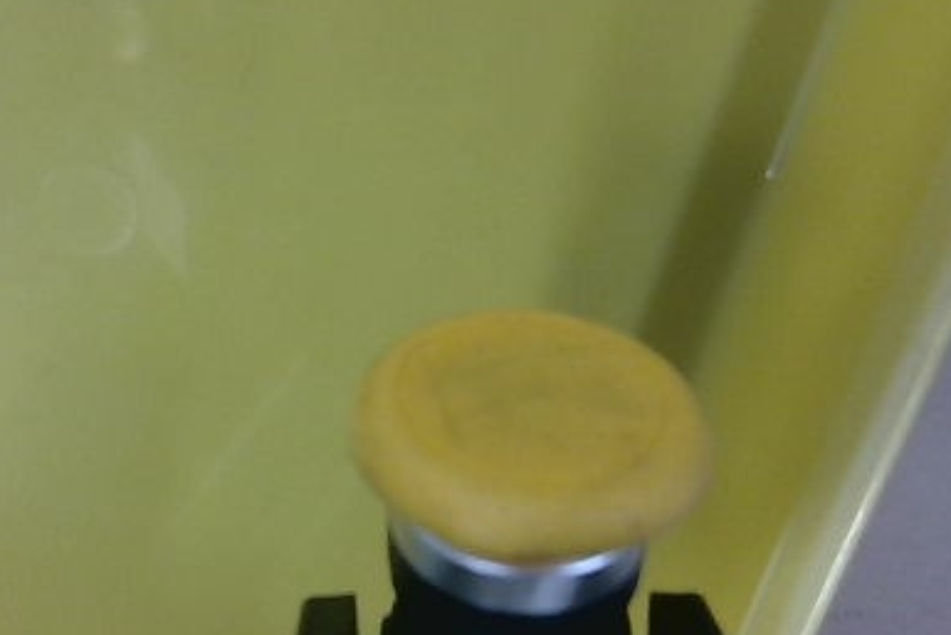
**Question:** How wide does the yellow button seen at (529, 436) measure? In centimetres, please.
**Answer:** ~3.9 centimetres.

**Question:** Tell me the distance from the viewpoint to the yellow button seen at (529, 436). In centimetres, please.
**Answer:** ~12.6 centimetres.

